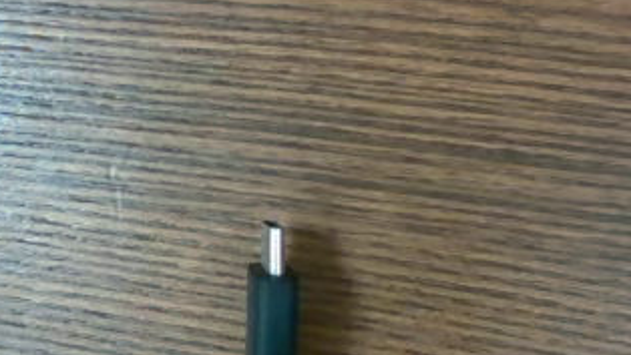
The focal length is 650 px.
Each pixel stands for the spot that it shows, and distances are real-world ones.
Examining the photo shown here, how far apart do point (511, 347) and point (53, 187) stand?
0.07 metres

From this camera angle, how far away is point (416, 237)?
0.10 metres

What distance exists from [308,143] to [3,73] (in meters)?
0.05

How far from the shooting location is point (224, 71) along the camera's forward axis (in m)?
0.10

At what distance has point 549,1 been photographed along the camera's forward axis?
0.10 metres

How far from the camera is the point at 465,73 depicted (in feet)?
0.32

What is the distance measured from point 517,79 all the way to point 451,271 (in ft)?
0.10

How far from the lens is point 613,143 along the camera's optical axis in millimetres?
95

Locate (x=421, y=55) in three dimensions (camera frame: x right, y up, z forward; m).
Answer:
(0.015, 0.018, 0.097)

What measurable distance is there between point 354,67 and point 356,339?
4.0 centimetres

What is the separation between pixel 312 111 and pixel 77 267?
4.4 centimetres

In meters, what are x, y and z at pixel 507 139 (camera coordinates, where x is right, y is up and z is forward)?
(0.027, 0.005, 0.096)

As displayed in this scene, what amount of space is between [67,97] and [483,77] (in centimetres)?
6.4

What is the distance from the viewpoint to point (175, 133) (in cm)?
9.9

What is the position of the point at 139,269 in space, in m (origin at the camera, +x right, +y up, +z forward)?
(-0.027, -0.014, 0.099)

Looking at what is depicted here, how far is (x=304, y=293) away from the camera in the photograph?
0.319 ft

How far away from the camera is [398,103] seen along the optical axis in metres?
0.10

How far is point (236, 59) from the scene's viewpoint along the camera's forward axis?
99 mm
